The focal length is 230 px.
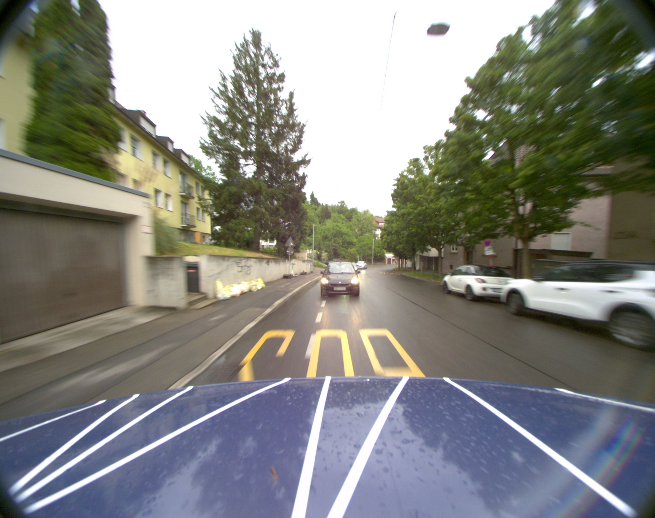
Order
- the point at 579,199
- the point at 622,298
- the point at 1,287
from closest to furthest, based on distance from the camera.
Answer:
the point at 1,287
the point at 622,298
the point at 579,199

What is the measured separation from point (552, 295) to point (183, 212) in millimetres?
26373

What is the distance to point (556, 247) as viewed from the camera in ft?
52.0

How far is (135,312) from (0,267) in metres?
2.68

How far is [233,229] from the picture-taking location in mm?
20586

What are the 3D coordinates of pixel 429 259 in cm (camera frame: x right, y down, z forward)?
(1763, -29, 4010)

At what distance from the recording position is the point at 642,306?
394 cm

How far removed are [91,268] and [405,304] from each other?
8.80m

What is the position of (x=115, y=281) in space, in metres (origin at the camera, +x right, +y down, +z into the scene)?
(-5.23, 0.49, 5.64)

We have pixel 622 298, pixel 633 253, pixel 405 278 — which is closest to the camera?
pixel 622 298

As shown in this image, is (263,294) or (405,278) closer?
(263,294)

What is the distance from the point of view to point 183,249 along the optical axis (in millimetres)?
10375

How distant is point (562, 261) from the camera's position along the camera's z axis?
1318 centimetres

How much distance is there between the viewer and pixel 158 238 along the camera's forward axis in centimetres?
869

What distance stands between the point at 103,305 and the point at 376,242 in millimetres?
74966

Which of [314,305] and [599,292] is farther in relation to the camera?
[314,305]

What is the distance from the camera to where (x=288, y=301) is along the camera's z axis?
9.46m

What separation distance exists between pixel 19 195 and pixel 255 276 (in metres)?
8.88

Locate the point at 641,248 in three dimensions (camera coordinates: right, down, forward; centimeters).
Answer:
(1192, -50, 877)

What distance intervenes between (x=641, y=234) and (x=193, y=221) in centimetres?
3035

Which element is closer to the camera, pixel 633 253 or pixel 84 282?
pixel 84 282

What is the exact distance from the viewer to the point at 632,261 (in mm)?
9029

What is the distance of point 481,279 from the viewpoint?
8.70 m
